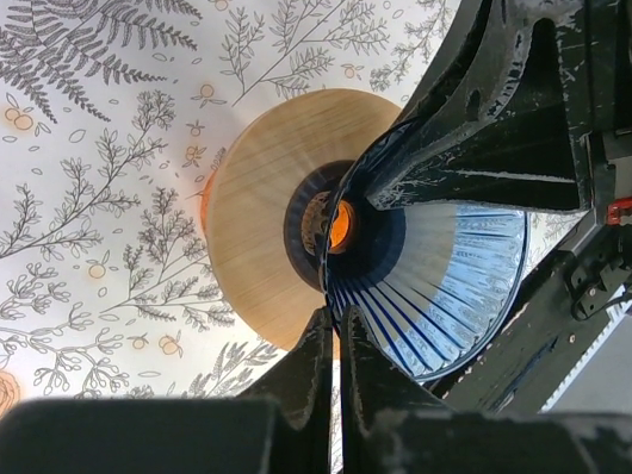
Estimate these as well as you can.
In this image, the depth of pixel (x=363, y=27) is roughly 35.4cm.
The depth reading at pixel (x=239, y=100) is 32.3cm.
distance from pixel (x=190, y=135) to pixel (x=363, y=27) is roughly 15.4cm
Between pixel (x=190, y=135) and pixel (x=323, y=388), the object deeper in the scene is pixel (x=190, y=135).
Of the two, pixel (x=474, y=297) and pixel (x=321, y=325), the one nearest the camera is pixel (x=321, y=325).
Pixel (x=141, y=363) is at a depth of 31.4cm.
